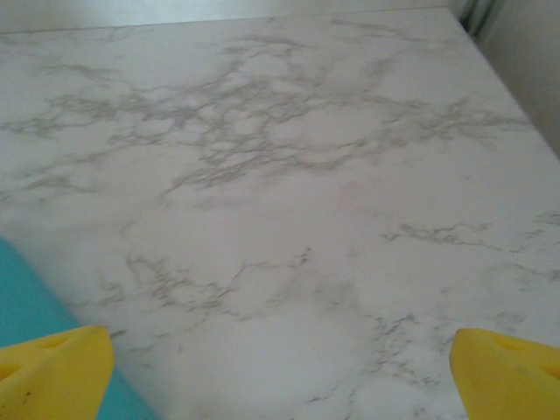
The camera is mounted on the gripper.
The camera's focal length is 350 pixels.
Could you estimate how much farther the spot at pixel (x=66, y=33) is from the camera than the spot at pixel (x=486, y=263)?
=> Roughly 14.9 cm
is the spot at pixel (x=458, y=267) nearer to camera compared to the spot at pixel (x=144, y=71)
=> Yes
Distance of the spot at pixel (x=94, y=215) relative to the spot at pixel (x=486, y=263)?
=> Roughly 33.4 cm
Give the depth of the spot at pixel (x=94, y=215) relative to the camera.
=> Roughly 29.6 cm
The spot at pixel (x=211, y=399) further away than the spot at pixel (x=381, y=306)?
=> No
Let me check the distance from the spot at pixel (x=66, y=33) to the spot at pixel (x=211, y=399).
=> Roughly 46.2 cm
